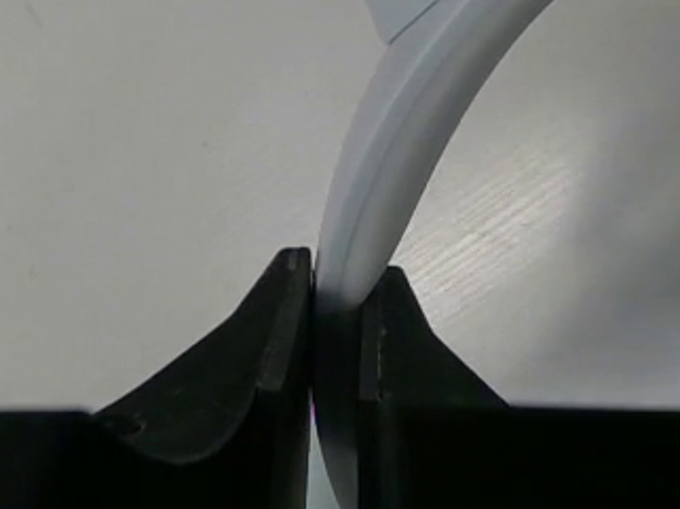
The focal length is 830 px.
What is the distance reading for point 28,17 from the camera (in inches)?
16.89

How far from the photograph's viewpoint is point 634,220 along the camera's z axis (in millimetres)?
329

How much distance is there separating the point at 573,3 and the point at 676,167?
0.260ft

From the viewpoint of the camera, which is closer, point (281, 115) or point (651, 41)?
point (651, 41)

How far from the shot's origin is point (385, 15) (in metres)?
0.123

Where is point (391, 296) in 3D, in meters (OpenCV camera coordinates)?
(0.008, 0.006, 0.122)

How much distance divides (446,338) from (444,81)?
25.8 cm

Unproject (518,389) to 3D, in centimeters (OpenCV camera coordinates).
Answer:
(7.5, 5.6, 35.2)

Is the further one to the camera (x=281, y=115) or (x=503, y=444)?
(x=281, y=115)

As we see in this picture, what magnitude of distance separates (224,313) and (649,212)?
7.75 inches

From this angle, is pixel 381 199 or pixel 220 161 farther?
pixel 220 161

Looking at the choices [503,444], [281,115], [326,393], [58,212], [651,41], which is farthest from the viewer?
[58,212]

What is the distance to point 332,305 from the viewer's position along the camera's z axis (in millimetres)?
124

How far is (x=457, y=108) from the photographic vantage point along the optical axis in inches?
4.54

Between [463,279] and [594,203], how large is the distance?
0.064m

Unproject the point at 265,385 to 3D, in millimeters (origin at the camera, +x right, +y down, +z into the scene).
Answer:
(-8, 14, 90)

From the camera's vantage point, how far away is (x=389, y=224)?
0.121 m

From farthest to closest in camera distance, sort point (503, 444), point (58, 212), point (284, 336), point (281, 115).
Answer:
point (58, 212), point (281, 115), point (284, 336), point (503, 444)

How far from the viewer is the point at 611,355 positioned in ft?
1.106

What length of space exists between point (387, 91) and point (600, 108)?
9.40 inches

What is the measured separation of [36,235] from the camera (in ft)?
1.426

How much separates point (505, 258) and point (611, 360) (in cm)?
5.9

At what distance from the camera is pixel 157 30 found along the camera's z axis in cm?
40.2
